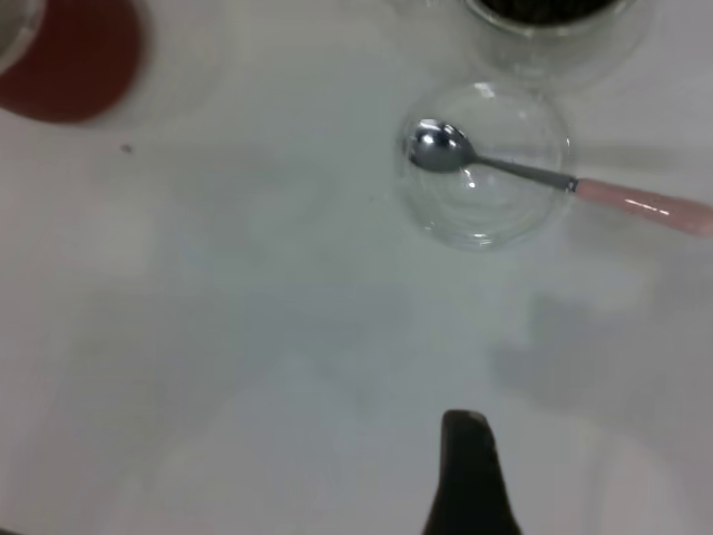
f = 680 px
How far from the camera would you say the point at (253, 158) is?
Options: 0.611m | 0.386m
0.386m
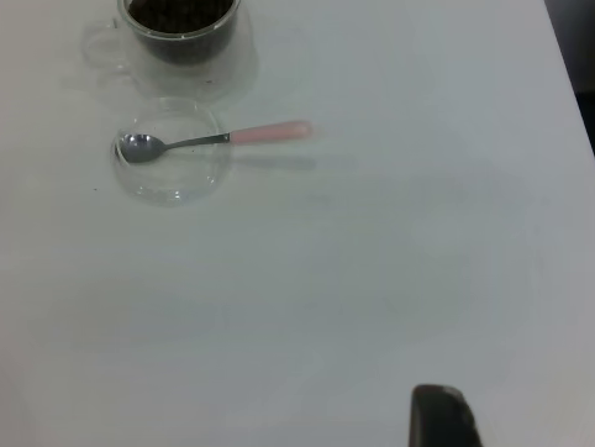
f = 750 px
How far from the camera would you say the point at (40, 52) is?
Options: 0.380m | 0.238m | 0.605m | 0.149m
0.605m
